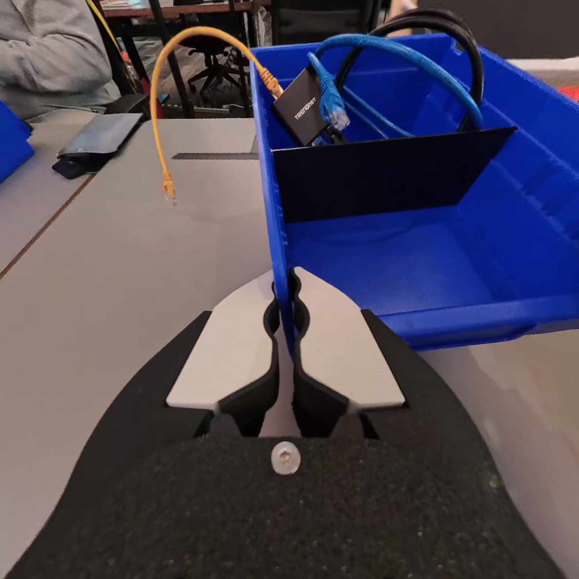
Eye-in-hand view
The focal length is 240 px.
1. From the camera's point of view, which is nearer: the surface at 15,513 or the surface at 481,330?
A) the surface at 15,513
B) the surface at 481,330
B) the surface at 481,330
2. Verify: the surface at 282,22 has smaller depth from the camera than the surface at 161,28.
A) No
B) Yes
A) No
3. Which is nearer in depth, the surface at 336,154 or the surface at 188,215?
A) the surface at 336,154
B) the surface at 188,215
A) the surface at 336,154
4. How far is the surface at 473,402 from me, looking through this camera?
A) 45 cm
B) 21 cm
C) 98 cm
B) 21 cm
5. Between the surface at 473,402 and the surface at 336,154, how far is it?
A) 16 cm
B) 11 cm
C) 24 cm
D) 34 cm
C) 24 cm
